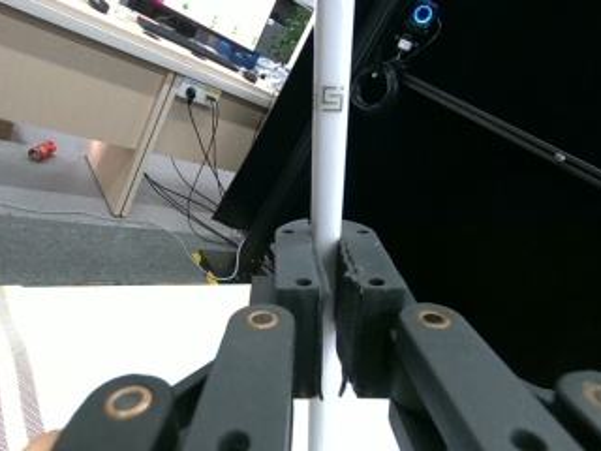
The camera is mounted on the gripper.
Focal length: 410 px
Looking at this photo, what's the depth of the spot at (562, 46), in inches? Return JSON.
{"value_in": 42.7}
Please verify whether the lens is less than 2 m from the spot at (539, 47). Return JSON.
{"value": true}
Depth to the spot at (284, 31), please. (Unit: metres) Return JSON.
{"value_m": 3.608}
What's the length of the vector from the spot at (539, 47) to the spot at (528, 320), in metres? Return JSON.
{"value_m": 0.743}
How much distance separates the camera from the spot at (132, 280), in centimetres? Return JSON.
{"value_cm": 147.8}
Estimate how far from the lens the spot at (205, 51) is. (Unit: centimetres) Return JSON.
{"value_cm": 174.8}
